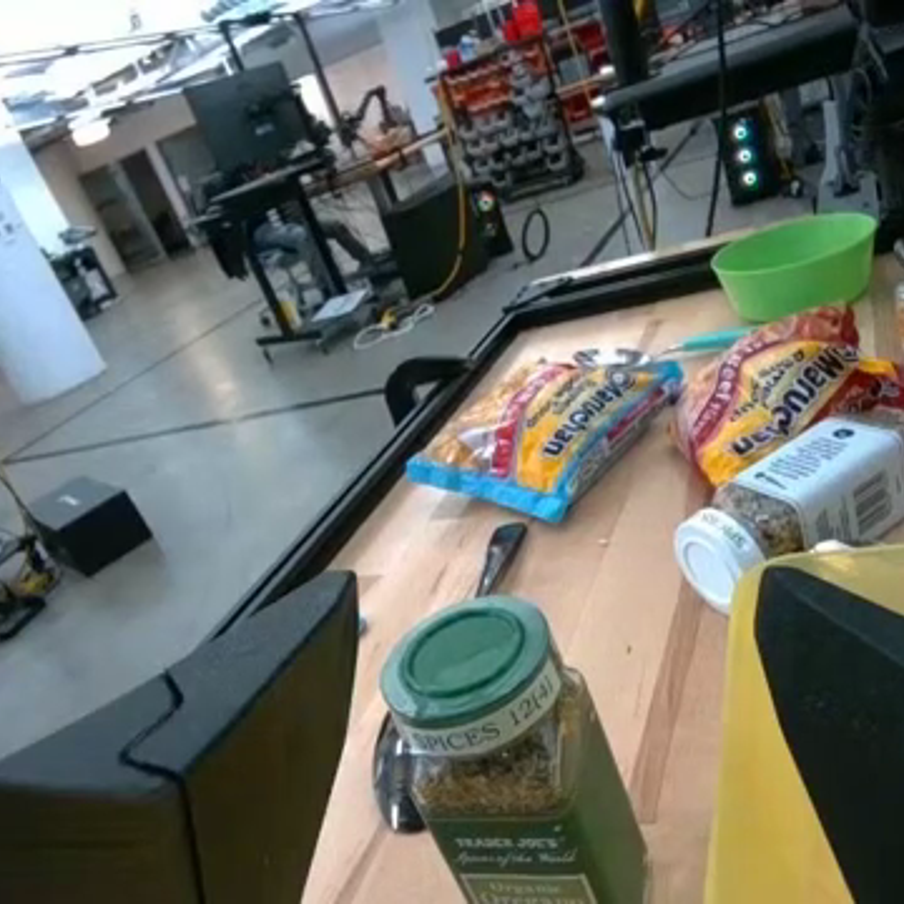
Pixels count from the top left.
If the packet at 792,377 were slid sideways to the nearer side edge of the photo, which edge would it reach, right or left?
Right.
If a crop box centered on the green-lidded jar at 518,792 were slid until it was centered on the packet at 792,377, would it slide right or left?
Right.
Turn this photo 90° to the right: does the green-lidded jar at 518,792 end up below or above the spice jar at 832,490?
Above.
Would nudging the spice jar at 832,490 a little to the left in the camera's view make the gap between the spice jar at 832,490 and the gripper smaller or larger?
Smaller.
